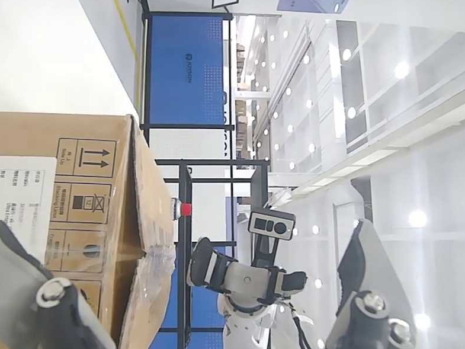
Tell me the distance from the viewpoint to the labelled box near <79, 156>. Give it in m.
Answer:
about 0.224 m
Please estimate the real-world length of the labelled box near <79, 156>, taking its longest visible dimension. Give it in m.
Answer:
about 0.046 m
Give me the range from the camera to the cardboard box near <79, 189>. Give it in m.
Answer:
about 0.217 m
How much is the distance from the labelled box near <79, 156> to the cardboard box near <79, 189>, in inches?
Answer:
about 1.1 in
